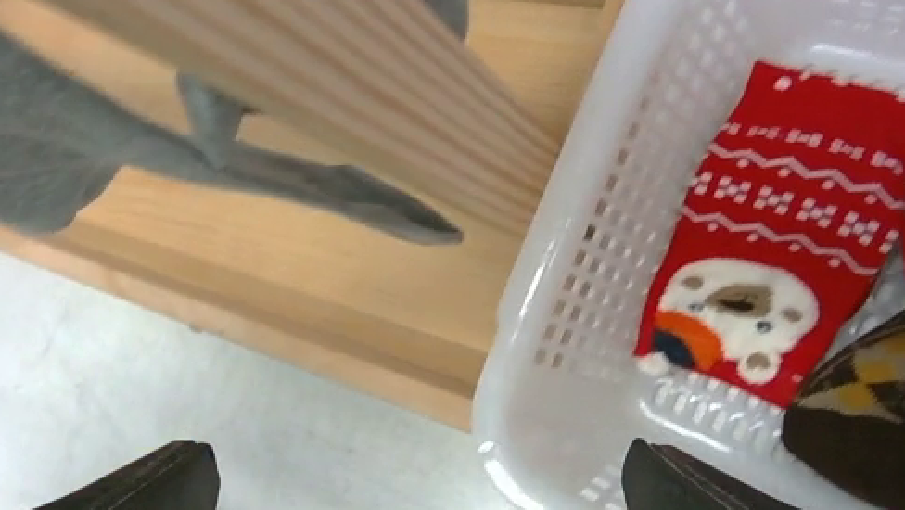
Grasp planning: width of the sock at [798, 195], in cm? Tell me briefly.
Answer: The width across the sock at [798, 195] works out to 8.0 cm.
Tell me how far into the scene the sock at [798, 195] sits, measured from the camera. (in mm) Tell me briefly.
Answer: From the lens, the sock at [798, 195] is about 289 mm away.
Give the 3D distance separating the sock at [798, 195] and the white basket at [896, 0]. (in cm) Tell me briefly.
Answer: The distance from the sock at [798, 195] to the white basket at [896, 0] is 8.2 cm.
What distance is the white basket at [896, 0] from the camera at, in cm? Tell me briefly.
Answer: The z-distance from the camera to the white basket at [896, 0] is 28.0 cm.
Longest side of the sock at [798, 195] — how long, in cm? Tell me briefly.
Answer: Measured along its longest side, the sock at [798, 195] is about 13.0 cm.
